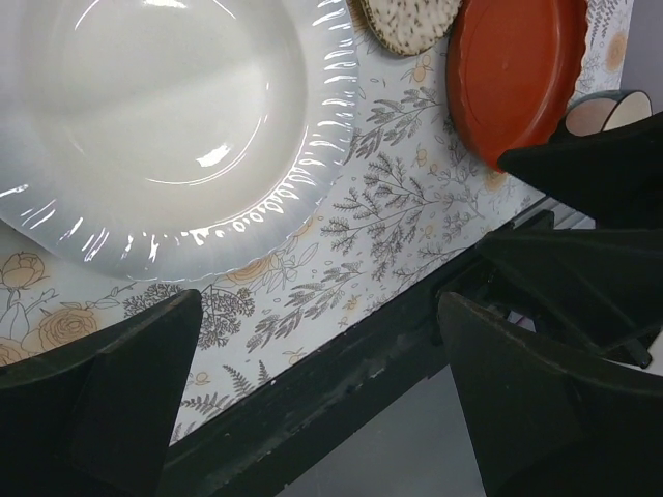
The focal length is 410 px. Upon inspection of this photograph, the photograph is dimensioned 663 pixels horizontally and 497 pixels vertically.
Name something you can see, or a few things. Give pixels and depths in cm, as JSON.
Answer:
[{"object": "glossy white plate", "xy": [155, 124], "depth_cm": 19.8}]

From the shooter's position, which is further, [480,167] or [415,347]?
[415,347]

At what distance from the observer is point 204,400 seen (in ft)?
0.919

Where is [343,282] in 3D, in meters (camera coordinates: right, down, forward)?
(0.016, 0.023, 0.319)

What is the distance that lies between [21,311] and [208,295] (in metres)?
0.096

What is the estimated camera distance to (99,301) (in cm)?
21.9

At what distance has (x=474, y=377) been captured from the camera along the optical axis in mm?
116

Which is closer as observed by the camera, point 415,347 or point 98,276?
point 98,276

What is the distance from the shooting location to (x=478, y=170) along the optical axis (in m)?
0.368

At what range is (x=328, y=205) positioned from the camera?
28.6 cm

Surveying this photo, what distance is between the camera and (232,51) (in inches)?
8.14

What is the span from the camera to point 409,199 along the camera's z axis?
33.0 centimetres

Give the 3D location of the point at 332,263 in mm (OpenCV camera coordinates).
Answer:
(7, 8, 306)

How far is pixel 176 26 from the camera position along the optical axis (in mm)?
190

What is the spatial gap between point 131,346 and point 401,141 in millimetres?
256

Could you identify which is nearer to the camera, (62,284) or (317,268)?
(62,284)

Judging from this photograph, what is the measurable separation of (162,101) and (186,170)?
0.114 ft

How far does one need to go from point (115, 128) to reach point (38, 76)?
0.036 meters
